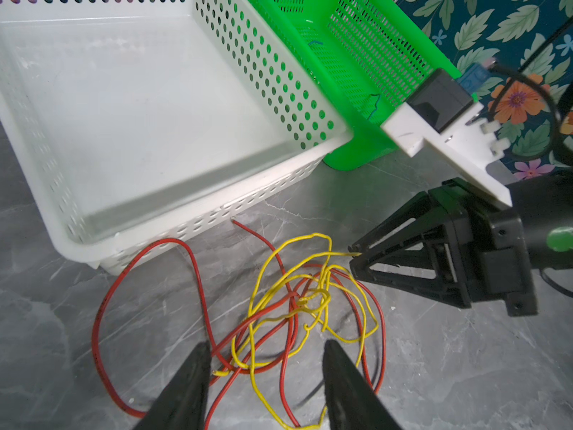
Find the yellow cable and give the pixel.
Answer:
[269, 266]

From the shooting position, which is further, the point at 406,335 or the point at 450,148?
the point at 406,335

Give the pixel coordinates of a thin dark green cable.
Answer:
(373, 106)

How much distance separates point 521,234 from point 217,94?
0.329 metres

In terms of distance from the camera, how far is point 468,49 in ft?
1.832

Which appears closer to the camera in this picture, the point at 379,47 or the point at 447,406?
the point at 447,406

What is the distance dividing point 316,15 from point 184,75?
325mm

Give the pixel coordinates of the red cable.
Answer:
[97, 323]

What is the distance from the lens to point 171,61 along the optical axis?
0.315 metres

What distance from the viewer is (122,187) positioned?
22.0 centimetres

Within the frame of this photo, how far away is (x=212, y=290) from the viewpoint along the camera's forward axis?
0.701ft

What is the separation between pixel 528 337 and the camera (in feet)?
1.093

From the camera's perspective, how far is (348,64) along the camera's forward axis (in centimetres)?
47.7

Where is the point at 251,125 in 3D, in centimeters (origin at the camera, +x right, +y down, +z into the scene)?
(-4.7, -11.1, 31.7)

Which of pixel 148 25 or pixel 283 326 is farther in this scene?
pixel 148 25

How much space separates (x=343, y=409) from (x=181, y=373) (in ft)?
0.168

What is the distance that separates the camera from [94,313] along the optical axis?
6.89 inches

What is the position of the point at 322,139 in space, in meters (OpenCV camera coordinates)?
(0.040, -0.082, 0.283)

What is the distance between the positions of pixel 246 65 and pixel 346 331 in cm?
33.1

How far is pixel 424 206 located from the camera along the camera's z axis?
0.687 feet
